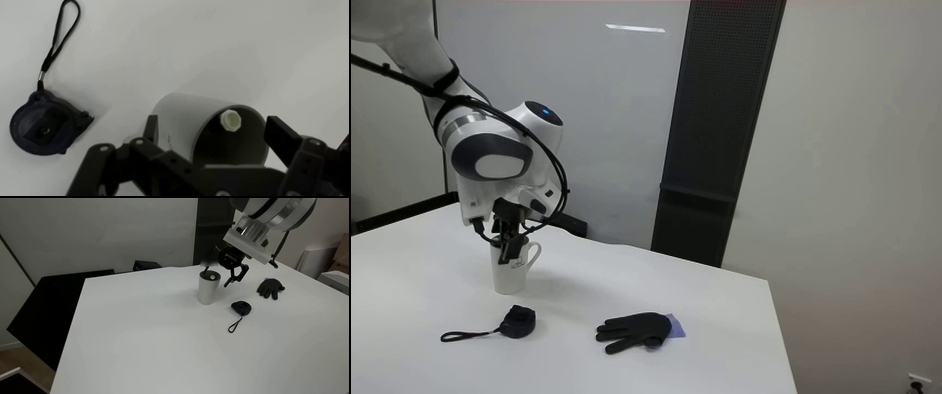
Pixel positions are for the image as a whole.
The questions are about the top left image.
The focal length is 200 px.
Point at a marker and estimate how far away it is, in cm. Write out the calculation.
Pixel: (231, 120)
Endpoints: (224, 111), (237, 130)
Apparent size = √((237 - 224)² + (130 - 111)²) = 23 px
Physical size ≈ 1.6 cm
Depth = focal length × physical size / apparent size = 200 × 1.6 / 23 = 13.9 cm
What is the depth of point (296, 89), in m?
0.386
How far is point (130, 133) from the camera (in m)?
0.269
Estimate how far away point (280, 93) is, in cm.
37.0
